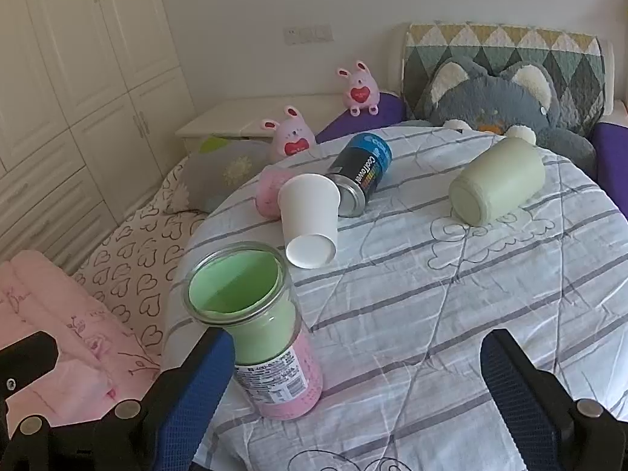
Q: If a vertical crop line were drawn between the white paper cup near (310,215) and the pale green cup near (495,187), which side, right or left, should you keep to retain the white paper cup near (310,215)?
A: Left
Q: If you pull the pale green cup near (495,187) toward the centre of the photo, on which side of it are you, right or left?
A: Left
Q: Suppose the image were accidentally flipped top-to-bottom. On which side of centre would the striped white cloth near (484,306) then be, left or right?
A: Right
